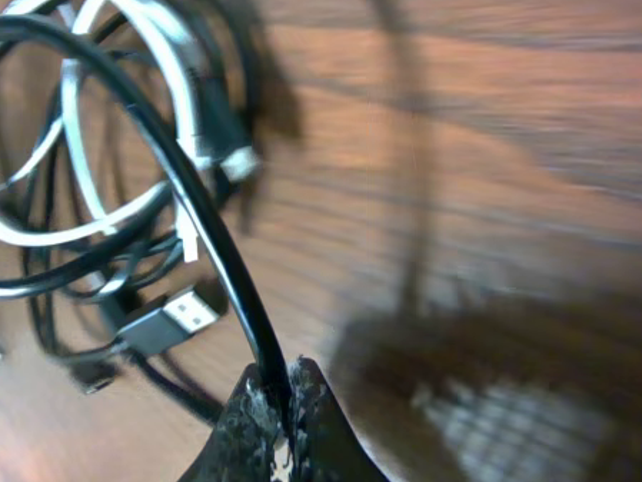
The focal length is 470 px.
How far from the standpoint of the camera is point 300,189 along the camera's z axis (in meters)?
0.11

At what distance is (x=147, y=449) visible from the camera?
0.15m

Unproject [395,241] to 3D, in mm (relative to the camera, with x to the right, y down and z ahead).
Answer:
(15, 0, 96)

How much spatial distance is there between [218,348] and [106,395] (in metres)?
0.08

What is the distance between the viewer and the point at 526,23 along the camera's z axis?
0.08 meters

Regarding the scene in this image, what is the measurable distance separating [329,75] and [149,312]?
87 mm

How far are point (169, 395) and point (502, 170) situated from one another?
11.6 centimetres

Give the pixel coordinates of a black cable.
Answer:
(203, 232)

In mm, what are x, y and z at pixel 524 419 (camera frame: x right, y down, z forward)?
(33, 29, 79)

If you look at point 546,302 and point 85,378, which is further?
point 85,378

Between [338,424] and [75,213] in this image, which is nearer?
[338,424]

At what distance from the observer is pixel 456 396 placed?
8.6 centimetres

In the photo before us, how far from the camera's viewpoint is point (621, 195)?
73 mm

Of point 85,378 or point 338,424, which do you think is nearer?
point 338,424

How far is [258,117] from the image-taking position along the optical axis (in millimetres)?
125

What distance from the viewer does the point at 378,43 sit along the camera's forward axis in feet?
0.33

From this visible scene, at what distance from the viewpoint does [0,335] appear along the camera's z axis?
0.27m
